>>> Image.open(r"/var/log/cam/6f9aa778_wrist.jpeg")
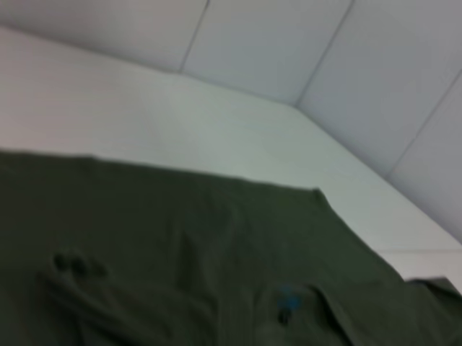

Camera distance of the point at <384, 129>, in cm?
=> around 105.2 cm
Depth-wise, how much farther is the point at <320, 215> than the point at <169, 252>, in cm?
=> around 23.2 cm
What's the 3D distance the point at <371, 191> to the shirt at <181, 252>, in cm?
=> around 57.7 cm
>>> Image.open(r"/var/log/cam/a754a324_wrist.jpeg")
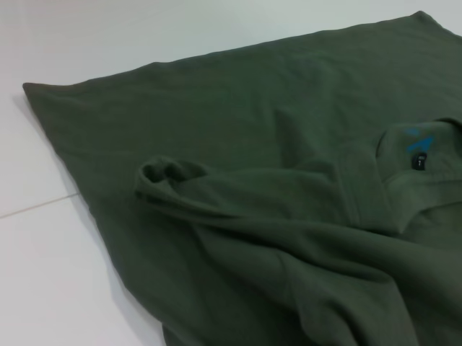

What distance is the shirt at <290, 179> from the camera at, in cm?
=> around 32.6 cm
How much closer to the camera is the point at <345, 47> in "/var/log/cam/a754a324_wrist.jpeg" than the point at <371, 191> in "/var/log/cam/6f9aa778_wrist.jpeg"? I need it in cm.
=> 37.3 cm
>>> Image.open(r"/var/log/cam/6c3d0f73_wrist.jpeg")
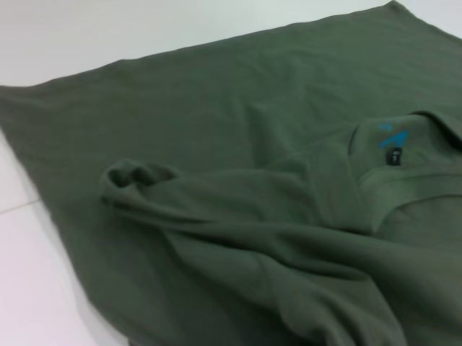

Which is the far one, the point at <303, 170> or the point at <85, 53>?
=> the point at <85, 53>
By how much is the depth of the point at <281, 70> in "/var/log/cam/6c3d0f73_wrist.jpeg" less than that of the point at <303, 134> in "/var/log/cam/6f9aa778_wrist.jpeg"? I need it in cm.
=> 57.6 cm
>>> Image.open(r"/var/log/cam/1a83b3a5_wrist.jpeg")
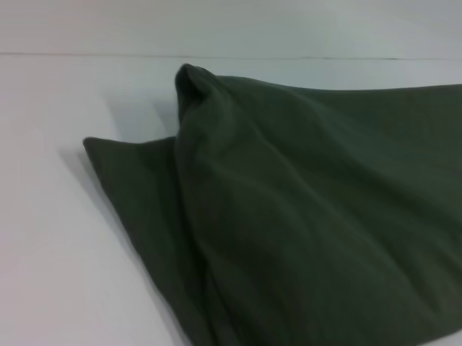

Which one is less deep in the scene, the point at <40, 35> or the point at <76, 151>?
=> the point at <76, 151>
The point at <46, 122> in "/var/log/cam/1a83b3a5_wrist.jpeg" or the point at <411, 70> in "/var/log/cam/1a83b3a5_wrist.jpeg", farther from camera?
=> the point at <411, 70> in "/var/log/cam/1a83b3a5_wrist.jpeg"
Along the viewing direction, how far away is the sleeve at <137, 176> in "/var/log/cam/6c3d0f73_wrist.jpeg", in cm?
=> around 31.2 cm
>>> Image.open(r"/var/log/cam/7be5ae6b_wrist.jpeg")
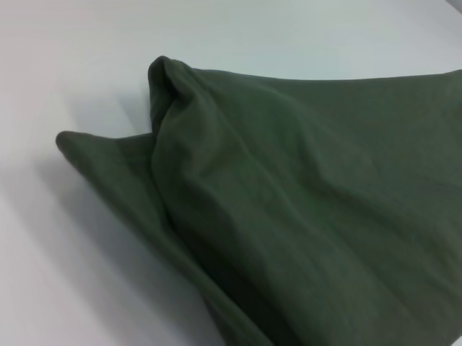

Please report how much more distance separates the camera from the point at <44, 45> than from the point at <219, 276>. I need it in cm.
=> around 7.4 cm
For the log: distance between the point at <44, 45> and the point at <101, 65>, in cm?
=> around 3.6 cm
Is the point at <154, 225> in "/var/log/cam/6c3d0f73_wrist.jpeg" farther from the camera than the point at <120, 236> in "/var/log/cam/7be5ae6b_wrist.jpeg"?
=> yes
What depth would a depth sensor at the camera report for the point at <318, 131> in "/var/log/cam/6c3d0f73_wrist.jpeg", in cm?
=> around 37.8 cm
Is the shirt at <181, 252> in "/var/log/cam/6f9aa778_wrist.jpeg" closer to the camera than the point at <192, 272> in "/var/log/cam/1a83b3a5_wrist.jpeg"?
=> no
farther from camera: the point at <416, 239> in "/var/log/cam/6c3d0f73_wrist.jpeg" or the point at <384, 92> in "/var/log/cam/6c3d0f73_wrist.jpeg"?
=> the point at <384, 92> in "/var/log/cam/6c3d0f73_wrist.jpeg"
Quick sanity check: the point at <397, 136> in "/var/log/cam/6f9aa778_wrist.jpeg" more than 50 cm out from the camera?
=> yes
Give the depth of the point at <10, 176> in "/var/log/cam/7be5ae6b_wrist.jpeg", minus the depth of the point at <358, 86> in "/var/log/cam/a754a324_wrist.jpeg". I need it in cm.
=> -23.9 cm
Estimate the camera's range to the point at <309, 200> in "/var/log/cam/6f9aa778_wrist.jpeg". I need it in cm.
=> around 68.7 cm
